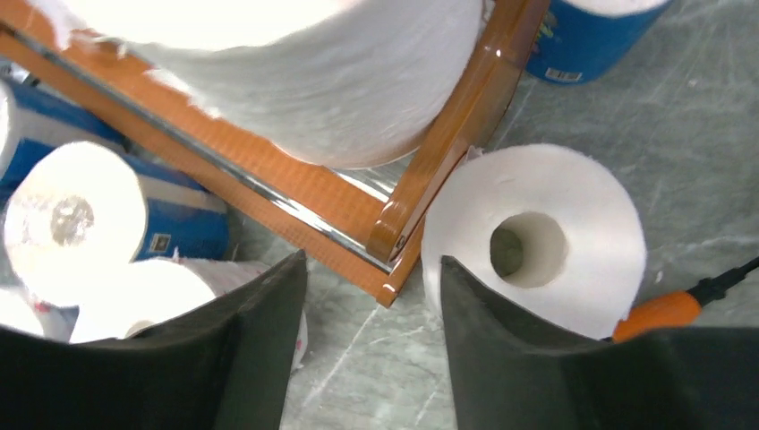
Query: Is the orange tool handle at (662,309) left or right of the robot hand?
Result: right
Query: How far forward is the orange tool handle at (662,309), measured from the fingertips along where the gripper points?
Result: 3.9 cm
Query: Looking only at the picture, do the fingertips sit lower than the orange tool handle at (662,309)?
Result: no
